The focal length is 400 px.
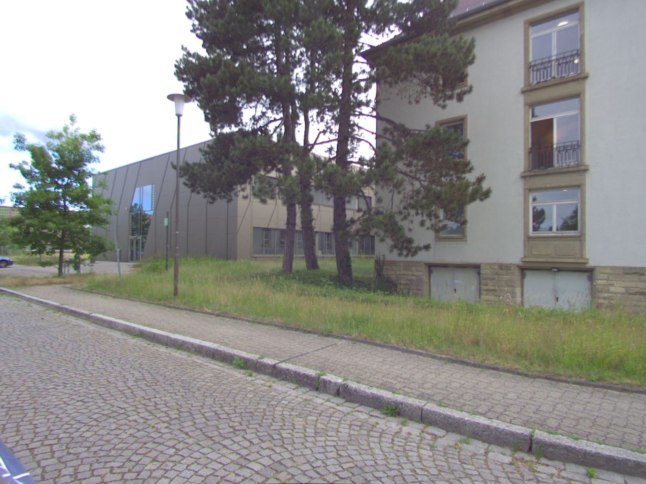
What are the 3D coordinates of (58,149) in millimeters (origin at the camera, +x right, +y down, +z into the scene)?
(-12075, -4098, 17926)

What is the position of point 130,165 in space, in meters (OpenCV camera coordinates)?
(-19.69, -7.59, 40.41)

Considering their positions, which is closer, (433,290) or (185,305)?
(185,305)

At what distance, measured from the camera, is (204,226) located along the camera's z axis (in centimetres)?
3205

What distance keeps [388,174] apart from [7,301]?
40.7ft

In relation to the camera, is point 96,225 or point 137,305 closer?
point 137,305

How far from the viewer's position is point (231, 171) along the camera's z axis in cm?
1372

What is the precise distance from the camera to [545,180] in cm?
1670

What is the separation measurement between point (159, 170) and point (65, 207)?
768 inches

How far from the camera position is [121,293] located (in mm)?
12179

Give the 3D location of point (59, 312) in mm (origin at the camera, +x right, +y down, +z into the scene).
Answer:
(-6863, 1782, 10245)

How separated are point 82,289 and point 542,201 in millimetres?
20780

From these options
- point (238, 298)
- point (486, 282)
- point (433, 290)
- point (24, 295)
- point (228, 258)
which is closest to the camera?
point (238, 298)

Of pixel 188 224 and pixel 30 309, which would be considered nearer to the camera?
pixel 30 309

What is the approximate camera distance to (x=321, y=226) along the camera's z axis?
3691 cm

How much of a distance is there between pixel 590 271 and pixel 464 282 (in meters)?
4.93

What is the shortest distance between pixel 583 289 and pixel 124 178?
40.9 meters

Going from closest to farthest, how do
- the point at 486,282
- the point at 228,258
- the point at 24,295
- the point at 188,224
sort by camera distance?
the point at 24,295 → the point at 486,282 → the point at 228,258 → the point at 188,224

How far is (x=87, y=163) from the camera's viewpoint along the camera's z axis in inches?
728

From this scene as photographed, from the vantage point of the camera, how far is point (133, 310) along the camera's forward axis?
962cm

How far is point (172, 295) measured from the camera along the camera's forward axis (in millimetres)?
10837

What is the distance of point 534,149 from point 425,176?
5.99m

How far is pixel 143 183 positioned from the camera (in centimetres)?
3851
